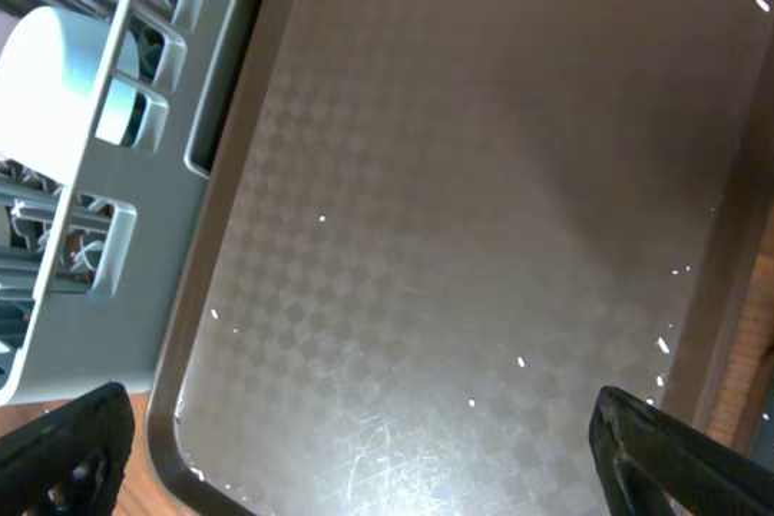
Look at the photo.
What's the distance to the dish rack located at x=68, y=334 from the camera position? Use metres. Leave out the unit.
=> 0.272
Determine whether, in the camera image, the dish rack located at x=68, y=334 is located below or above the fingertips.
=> above
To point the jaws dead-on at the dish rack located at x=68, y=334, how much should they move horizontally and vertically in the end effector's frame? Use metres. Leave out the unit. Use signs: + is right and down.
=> (-0.170, 0.084)
